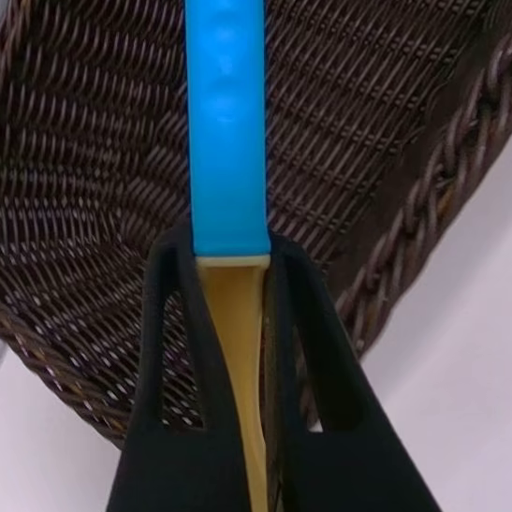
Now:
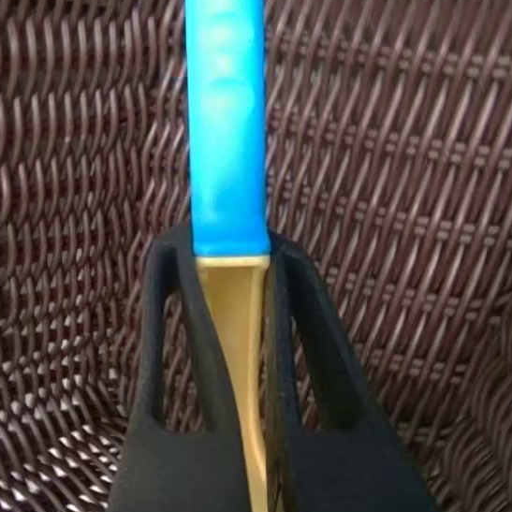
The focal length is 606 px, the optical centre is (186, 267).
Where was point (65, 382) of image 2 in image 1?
[90, 202]
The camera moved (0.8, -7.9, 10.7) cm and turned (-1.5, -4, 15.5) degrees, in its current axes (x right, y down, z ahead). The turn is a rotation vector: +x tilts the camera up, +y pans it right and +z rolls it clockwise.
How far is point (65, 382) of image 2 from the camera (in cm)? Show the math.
Match in image 1: (90, 202)
Lens distortion: small
With the camera's turn undone = (90, 202) rotated by (1.5, 4, -15.5) degrees = (116, 209)
Shift in y = 209 - 382 = -173 px
Pixels from centre = 209 - 267 = -58 px
Depth = (focal length · move down - pixels from centre · move ahead) / shift = (606 · (-7.9) - (-58) · 10.7) / (-173) = (-4787.4 - (-620.6)) / (-173) = -4166.8 / (-173) = 24.1 cm
